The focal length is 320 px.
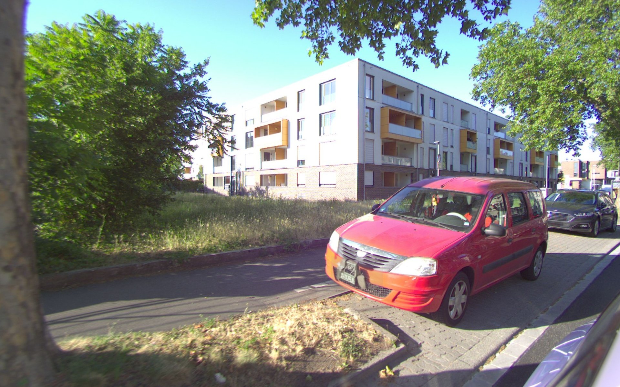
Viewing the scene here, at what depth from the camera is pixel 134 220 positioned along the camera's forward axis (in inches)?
440

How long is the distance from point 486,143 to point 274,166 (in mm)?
32430

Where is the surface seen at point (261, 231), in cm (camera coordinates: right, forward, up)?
(-102, 743, -93)

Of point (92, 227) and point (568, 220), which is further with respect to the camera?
point (568, 220)

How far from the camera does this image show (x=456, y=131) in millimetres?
41692

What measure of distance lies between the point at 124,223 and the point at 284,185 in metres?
28.3

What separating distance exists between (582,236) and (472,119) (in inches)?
1554

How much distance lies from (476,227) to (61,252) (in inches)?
268

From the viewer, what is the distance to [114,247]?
19.7 ft

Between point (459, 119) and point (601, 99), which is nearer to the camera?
point (601, 99)

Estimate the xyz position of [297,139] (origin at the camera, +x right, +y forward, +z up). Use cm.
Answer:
(-95, 3581, 537)

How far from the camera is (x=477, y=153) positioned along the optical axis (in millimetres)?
45898

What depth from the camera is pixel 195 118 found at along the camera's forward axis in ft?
42.3

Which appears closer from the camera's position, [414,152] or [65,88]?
[65,88]

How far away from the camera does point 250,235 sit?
7100mm

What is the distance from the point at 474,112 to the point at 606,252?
43.1 meters

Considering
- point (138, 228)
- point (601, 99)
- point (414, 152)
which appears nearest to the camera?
point (138, 228)

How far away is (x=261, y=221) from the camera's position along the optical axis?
28.8 feet

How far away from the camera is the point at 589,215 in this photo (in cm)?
1006

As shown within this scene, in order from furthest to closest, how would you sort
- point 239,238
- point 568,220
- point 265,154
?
point 265,154 → point 568,220 → point 239,238

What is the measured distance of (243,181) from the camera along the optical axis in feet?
148

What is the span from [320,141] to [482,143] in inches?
1112

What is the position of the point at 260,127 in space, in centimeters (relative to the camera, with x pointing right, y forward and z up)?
(-587, 4173, 778)
